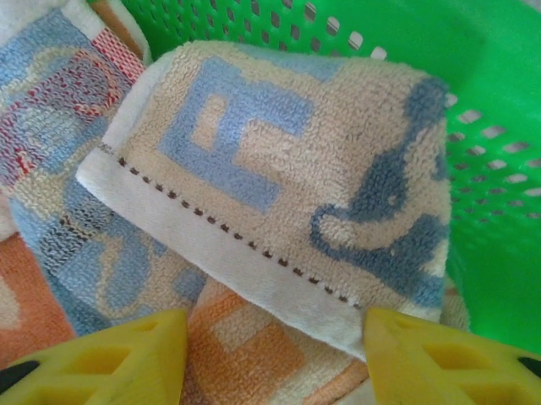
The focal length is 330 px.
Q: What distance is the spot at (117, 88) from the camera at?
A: 12.2cm
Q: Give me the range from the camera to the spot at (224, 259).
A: 8.8cm
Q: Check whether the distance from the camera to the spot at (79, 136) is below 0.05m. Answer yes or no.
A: no
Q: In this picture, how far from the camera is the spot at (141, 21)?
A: 15.3cm
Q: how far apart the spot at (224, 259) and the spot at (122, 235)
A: 4.0cm
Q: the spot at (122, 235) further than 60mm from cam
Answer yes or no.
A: yes
